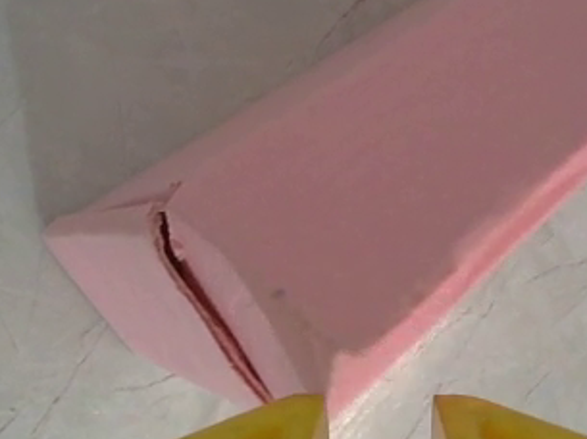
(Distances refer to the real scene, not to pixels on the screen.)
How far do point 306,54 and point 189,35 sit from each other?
38 mm

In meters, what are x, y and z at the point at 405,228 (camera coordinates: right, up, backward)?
(0.015, -0.001, -0.100)

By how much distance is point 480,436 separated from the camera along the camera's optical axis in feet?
0.257

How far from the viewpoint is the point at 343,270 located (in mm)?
98

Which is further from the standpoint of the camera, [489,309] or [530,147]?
[489,309]

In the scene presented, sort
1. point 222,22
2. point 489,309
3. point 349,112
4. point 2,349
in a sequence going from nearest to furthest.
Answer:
point 349,112 → point 2,349 → point 222,22 → point 489,309

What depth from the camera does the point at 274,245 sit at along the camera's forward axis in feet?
0.336

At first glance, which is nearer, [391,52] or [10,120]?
[391,52]

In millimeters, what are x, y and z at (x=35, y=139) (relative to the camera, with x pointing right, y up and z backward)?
(-66, 21, -202)

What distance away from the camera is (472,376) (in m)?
0.257

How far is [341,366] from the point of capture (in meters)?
0.089

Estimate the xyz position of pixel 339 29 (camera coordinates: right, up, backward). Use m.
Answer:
(0.015, 0.061, -0.240)

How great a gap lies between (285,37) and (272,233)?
0.141 m

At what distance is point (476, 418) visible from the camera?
82 millimetres

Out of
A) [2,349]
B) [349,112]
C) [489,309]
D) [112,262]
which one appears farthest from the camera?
[489,309]

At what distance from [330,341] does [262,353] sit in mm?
19

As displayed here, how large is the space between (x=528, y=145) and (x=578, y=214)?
7.49 inches

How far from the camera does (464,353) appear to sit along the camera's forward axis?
256 millimetres

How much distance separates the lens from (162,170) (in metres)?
0.208

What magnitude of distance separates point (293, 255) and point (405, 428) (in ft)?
0.528

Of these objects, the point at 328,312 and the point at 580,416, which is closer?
the point at 328,312

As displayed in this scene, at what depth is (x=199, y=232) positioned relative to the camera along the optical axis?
0.107m
